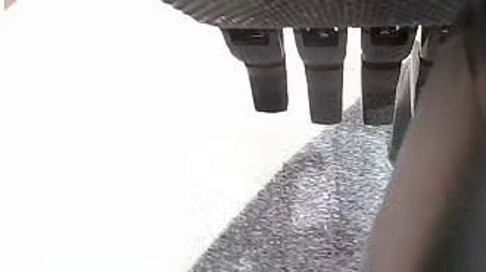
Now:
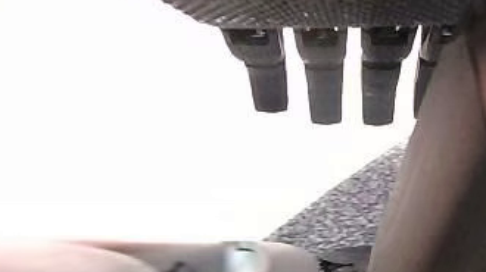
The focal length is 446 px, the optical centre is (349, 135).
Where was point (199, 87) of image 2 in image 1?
[73, 199]
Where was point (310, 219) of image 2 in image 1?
out of view
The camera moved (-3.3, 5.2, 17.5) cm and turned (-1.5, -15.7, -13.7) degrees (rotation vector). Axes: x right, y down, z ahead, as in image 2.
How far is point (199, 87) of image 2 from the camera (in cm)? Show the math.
Match in image 1: (73, 199)
Lens distortion: small
With the camera's turn undone = (73, 199) rotated by (1.5, 15.7, 13.7) degrees = (215, 135)
Parallax in y = 135 - 87 = 48 px
Pixels from centre = 135 - 135 = 0 px
Depth = (focal length × move down - pixels from centre × move ahead) / parallax = (446 × 5.2 - 0 × 17.5) / 48 = (2319.2 - 0) / 48 = 2319.2 / 48 = 48.3 cm
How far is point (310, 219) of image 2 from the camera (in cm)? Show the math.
Match in image 1: out of view, so can't triangulate
Estimated depth ≈ 44.0 cm
